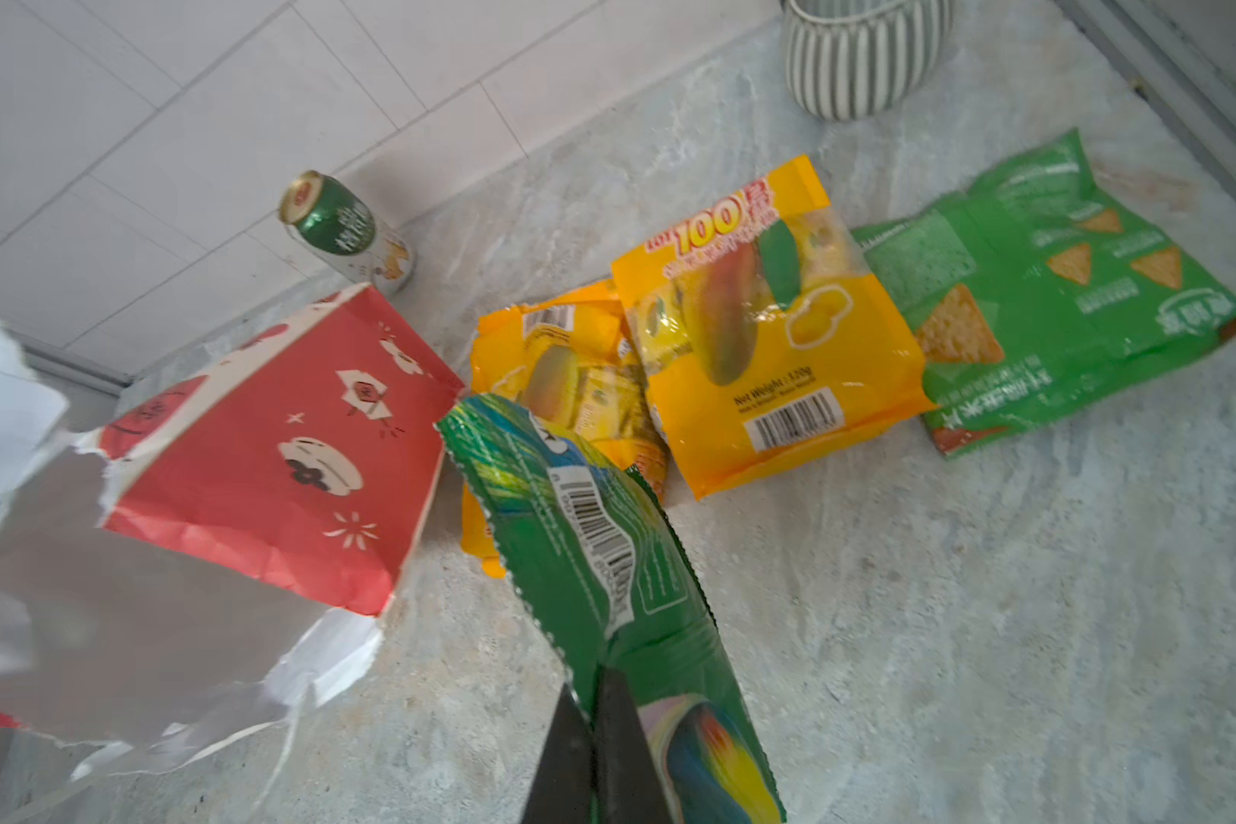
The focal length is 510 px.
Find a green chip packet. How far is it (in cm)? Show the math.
Position in the image: (1058, 291)
Opposite edges: (1008, 159), (1113, 393)
Apparent span = sqrt((1113 - 1008)**2 + (393 - 159)**2) = 256 px
True span ~ 13.2 cm
Distance = focal length * true span / apparent span = 510 * 13.2 / 256 = 26.3 cm
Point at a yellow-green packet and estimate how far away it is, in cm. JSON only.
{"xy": [602, 551], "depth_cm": 10.8}
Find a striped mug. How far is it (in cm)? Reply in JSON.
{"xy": [868, 24], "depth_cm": 30.2}
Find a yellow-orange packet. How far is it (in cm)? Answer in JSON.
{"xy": [569, 371], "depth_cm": 32.4}
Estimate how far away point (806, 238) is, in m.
0.274
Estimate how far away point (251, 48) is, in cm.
43.5
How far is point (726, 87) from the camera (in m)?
0.435
